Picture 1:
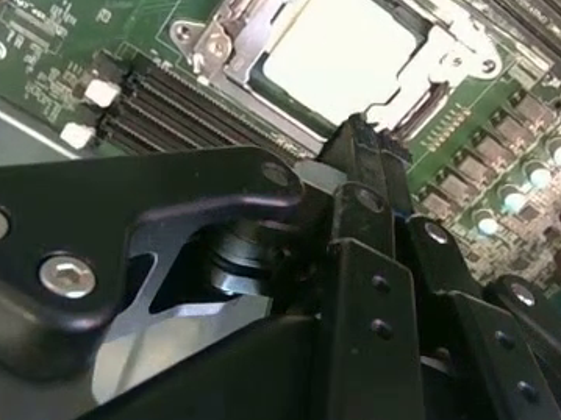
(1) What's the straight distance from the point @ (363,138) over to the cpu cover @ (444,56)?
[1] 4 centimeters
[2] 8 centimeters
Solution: [2]
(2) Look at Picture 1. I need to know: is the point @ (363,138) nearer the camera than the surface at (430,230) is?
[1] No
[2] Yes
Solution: [1]
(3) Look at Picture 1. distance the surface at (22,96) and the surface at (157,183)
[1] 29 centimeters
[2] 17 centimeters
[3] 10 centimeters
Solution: [2]
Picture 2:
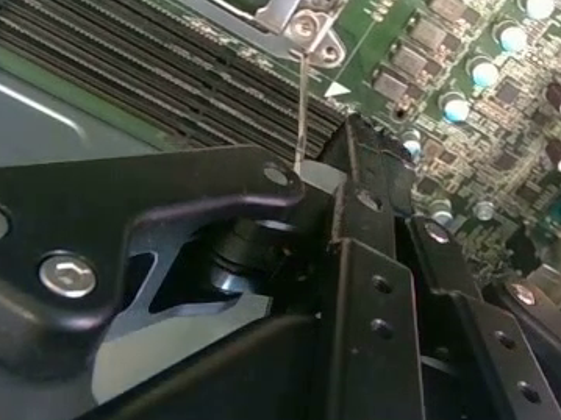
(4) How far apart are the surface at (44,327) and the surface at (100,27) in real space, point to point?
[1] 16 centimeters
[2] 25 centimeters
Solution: [1]
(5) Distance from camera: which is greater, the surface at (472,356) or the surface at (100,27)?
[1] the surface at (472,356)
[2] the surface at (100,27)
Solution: [2]
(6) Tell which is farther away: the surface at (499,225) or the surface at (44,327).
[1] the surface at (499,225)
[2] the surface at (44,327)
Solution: [1]
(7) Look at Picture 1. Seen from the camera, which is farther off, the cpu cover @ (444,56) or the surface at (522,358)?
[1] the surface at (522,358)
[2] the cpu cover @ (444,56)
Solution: [2]
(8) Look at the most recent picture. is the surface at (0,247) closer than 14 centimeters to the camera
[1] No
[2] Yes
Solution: [2]
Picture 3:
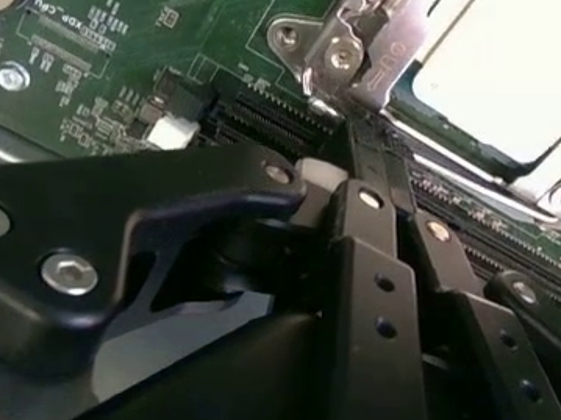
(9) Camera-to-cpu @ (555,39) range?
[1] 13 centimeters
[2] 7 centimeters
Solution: [1]
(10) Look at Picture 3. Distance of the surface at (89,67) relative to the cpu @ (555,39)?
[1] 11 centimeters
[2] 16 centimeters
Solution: [1]
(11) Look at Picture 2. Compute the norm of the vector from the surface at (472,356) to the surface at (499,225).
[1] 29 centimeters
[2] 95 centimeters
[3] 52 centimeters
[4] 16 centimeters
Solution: [4]
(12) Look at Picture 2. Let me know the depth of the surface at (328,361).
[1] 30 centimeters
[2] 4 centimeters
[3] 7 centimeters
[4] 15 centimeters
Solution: [3]
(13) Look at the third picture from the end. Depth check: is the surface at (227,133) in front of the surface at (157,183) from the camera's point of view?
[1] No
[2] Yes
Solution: [1]
